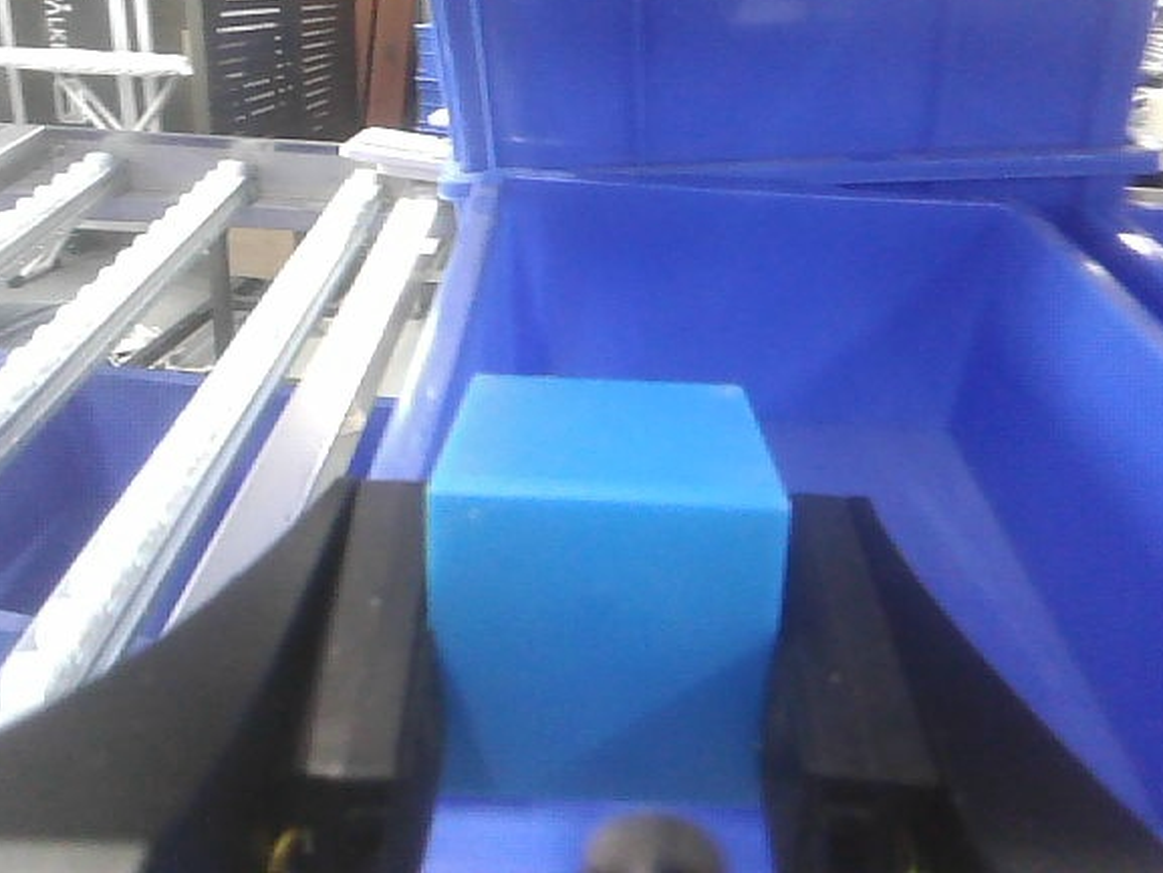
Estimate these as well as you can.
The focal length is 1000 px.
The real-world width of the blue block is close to three centimetres.
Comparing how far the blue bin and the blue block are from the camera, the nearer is the blue block.
